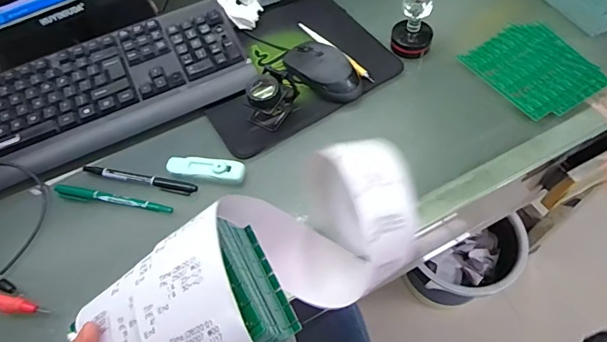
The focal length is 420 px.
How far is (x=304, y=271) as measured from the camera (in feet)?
1.228

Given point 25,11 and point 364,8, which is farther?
point 364,8

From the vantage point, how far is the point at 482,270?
3.088ft

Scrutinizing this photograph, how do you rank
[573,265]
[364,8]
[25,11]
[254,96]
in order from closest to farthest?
[254,96], [25,11], [364,8], [573,265]

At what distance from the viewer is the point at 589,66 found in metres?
0.509

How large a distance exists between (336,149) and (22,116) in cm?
40.0

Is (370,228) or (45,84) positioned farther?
(45,84)

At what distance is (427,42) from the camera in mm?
543

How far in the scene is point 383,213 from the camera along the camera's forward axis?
1.067 ft

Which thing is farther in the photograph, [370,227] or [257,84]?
[257,84]

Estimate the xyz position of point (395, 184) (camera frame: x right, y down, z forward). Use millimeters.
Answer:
(75, 11, 339)

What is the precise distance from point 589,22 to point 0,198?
75.7cm

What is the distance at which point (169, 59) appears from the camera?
537 millimetres

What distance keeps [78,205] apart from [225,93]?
0.703 feet

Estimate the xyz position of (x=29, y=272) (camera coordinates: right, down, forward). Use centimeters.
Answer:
(-28.8, 10.6, 44.8)

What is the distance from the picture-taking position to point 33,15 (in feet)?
1.731

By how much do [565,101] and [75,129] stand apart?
0.582 metres

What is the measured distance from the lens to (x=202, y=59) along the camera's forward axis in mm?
536

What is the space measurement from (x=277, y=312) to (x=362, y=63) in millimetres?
367

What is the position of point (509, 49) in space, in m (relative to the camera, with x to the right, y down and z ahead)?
(0.267, -0.157, 0.532)

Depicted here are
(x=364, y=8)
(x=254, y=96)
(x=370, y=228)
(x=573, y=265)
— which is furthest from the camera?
(x=573, y=265)

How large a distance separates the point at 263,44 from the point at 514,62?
13.11 inches

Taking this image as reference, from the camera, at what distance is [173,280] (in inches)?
10.34
